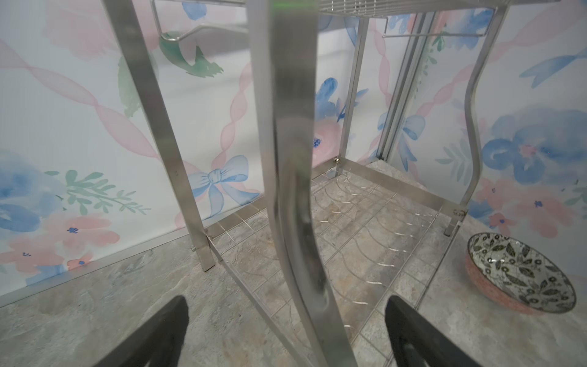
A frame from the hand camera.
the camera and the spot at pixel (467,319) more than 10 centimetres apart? Yep.
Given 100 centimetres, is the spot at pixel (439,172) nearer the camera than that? Yep.
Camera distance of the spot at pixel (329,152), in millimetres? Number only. 560
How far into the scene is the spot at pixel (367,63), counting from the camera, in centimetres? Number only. 47.1
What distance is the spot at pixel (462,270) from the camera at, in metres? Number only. 0.355
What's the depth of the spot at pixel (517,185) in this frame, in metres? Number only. 0.417
